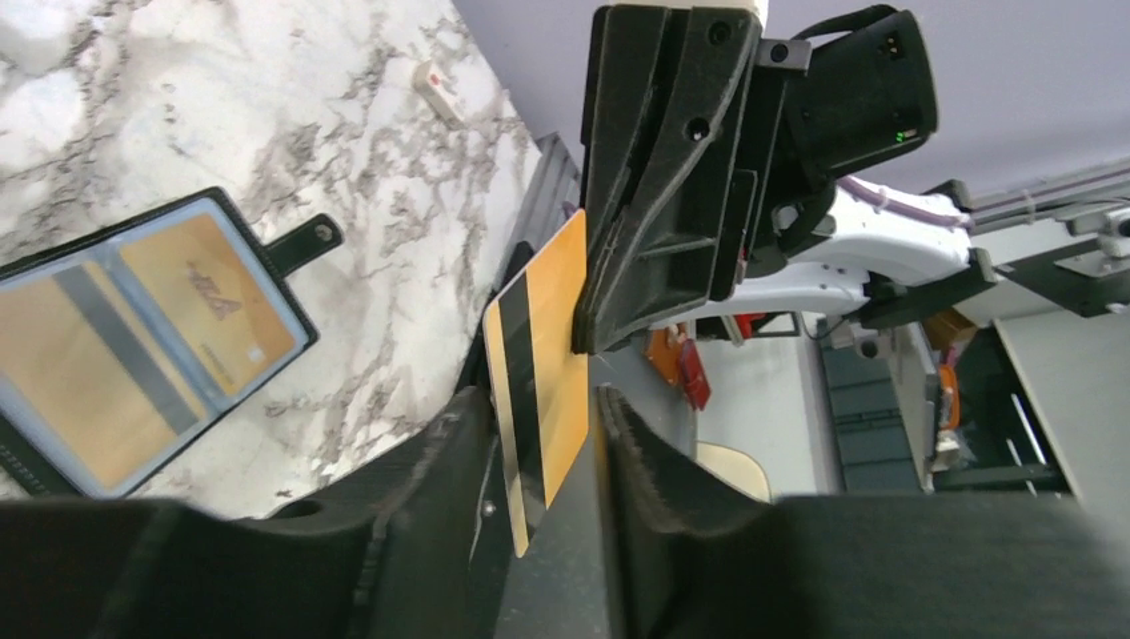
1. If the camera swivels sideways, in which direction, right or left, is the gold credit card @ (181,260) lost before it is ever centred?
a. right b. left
a
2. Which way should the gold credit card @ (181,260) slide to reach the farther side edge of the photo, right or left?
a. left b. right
b
